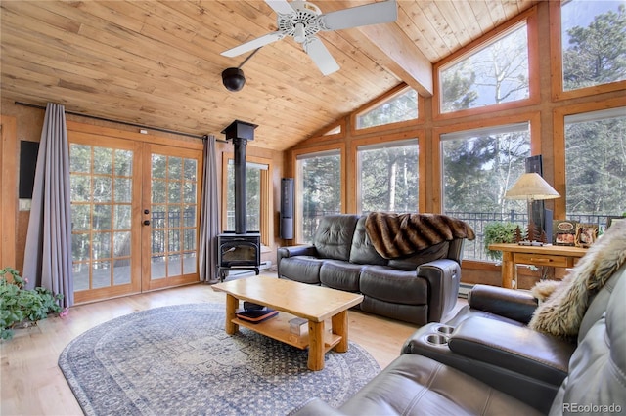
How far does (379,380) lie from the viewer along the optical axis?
117 cm

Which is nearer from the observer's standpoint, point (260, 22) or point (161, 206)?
point (260, 22)

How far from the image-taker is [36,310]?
2.73 m

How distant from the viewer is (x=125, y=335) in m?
2.60

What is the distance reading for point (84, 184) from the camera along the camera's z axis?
139 inches

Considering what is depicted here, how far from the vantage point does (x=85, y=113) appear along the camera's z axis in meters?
3.48

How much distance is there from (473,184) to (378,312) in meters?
2.24

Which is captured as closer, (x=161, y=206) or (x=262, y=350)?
(x=262, y=350)

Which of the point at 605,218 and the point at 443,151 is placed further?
the point at 443,151

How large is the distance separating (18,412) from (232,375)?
114 centimetres

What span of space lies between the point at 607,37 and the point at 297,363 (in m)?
4.56

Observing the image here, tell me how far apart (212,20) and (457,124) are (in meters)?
3.21

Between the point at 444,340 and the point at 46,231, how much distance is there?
3.81 m

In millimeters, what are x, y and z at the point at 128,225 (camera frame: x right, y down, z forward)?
(-2395, 222, 3859)

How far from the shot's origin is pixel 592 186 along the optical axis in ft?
10.6

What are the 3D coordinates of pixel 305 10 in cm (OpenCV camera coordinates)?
(-5, -123, 185)

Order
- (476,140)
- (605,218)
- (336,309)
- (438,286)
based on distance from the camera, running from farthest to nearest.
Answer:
(476,140) → (605,218) → (438,286) → (336,309)

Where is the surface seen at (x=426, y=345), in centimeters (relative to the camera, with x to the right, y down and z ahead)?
(52, 62, 134)

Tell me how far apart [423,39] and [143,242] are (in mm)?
4435

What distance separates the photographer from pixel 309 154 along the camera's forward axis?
5543 mm

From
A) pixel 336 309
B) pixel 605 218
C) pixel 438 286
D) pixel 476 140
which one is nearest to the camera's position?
pixel 336 309

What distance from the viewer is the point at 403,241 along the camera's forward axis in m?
3.34

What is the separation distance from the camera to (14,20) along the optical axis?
231cm
